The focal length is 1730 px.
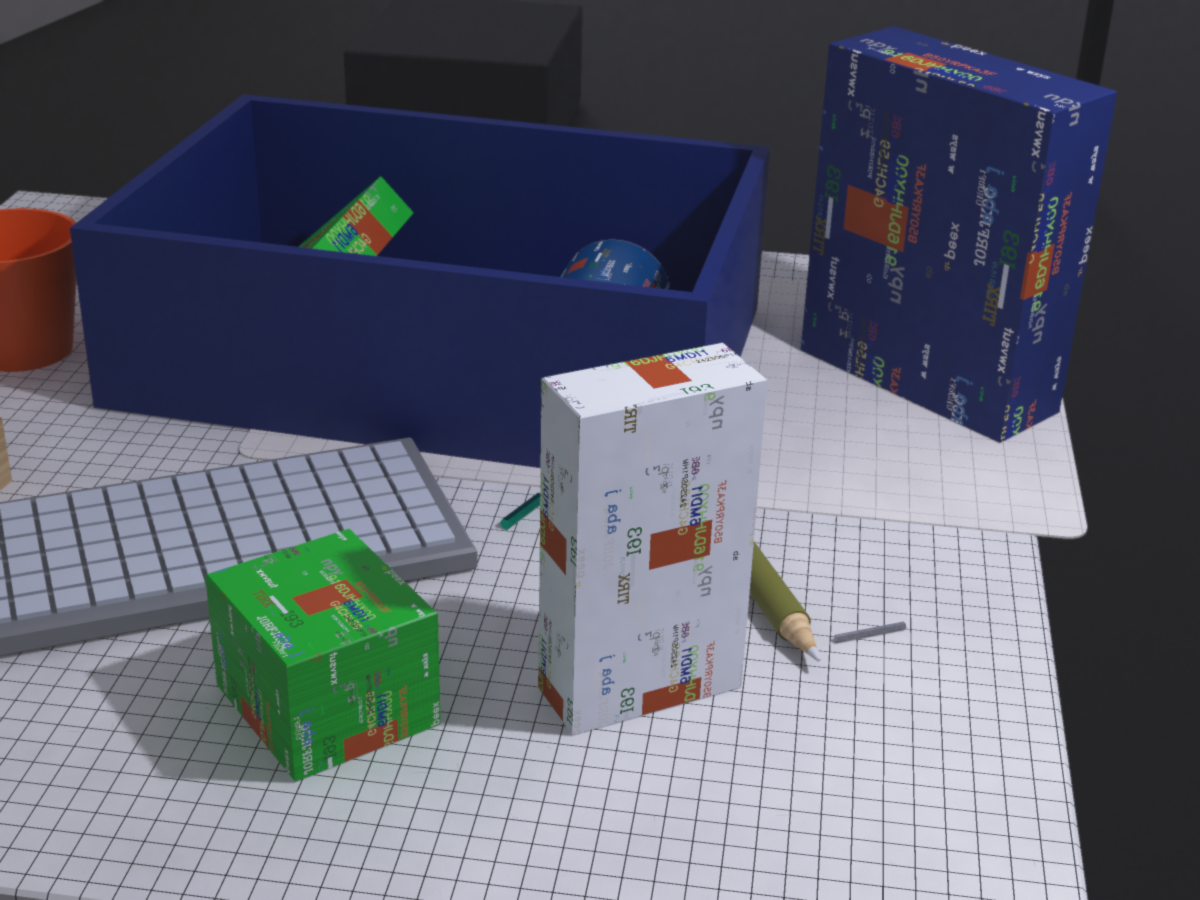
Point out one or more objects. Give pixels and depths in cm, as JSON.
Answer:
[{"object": "box", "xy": [324, 652], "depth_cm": 75.6}]

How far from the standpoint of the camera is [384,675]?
0.782 m

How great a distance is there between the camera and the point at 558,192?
47.68 inches

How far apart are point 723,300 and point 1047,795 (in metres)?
0.366

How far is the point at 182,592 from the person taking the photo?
2.887 feet

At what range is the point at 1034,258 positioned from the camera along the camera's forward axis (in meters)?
1.009

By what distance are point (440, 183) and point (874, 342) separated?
0.332m

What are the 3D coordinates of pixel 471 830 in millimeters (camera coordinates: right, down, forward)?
(-56, 166, 755)

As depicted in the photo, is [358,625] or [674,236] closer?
[358,625]

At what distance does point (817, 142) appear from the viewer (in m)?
3.826

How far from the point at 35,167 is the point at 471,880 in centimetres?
313.9

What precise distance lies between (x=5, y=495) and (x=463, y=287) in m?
0.287

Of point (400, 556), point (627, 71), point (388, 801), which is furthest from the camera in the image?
point (627, 71)

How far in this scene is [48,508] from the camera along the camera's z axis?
3.086ft

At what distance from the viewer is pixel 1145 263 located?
3281mm

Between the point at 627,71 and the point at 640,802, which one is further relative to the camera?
the point at 627,71

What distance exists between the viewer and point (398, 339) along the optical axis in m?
1.005

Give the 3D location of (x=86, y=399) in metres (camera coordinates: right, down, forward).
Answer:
(-0.323, -0.032, 1.089)
